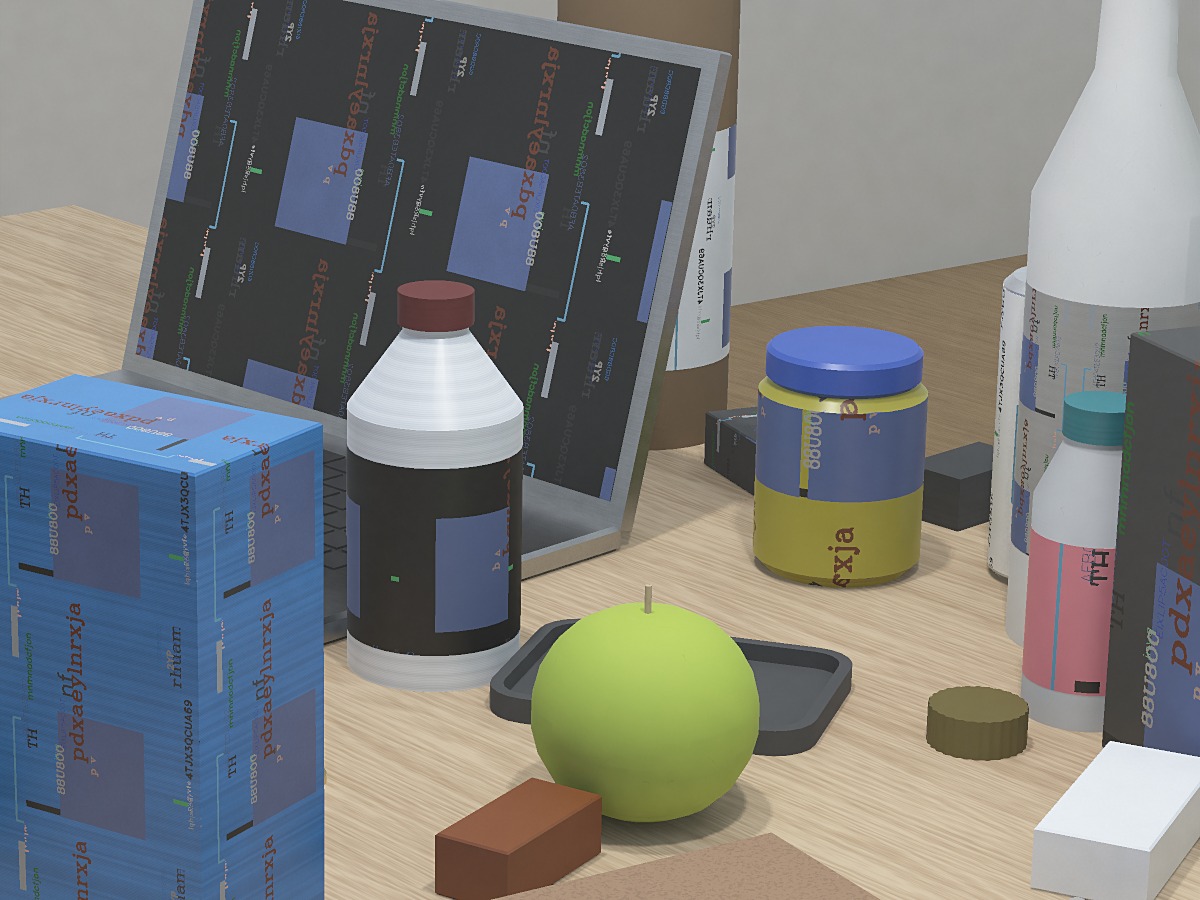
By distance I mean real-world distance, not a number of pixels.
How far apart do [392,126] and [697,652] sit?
1.618ft

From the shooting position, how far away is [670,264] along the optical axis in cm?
146.7

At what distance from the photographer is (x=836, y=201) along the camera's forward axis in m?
4.520

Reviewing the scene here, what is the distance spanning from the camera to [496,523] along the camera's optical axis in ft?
4.276

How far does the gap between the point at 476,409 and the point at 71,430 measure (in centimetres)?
27.9

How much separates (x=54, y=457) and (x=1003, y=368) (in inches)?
20.88

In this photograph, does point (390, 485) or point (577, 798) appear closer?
point (577, 798)

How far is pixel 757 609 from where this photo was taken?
1.412 metres

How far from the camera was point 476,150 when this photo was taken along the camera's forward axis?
154.8 centimetres

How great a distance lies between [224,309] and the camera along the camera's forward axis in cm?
165.5

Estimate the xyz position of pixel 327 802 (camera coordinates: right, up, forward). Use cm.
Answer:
(-9.8, -12.7, 120.6)

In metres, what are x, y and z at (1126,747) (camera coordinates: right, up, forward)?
(0.190, -0.108, 1.211)

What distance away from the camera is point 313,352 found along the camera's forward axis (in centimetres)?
161.1

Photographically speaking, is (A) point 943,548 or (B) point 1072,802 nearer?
(B) point 1072,802

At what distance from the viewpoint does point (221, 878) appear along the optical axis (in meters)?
1.042

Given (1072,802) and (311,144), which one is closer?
(1072,802)

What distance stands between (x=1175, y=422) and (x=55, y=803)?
1.388 ft
